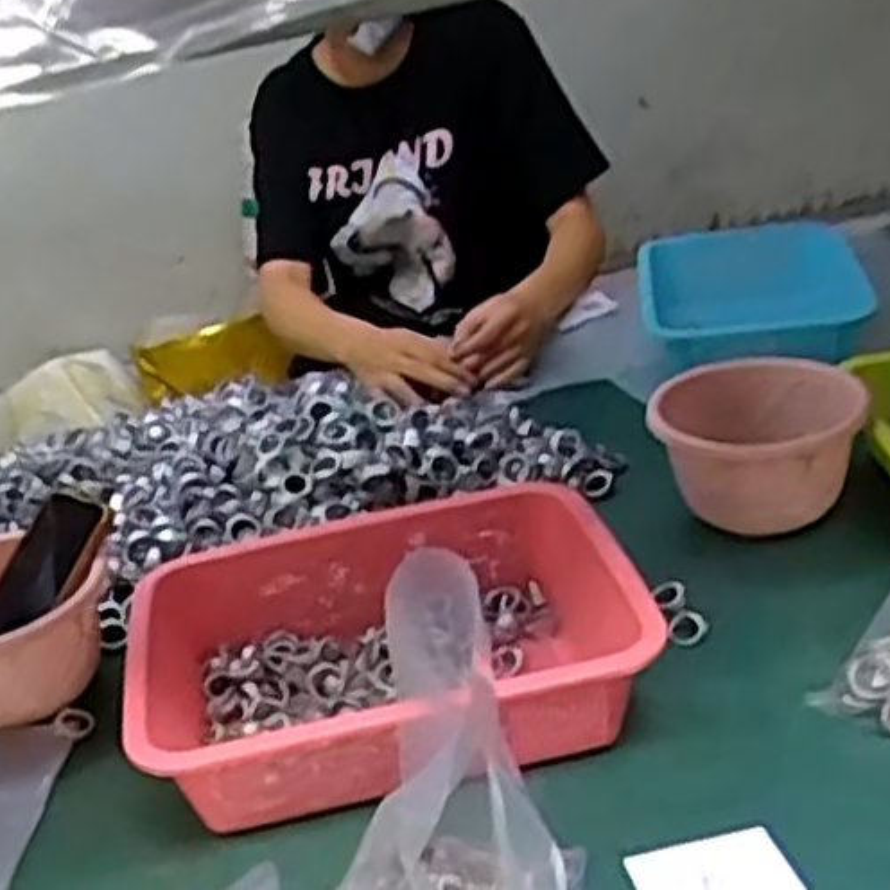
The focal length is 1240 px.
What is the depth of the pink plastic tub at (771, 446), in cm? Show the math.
Opposite edges: (645, 417), (867, 417)
Actual span ≈ 16.7 cm
Apparent span = 867 - 645 = 222 px
Depth = focal length * actual span / apparent span = 1240 * 16.7 / 222 = 93.3 cm
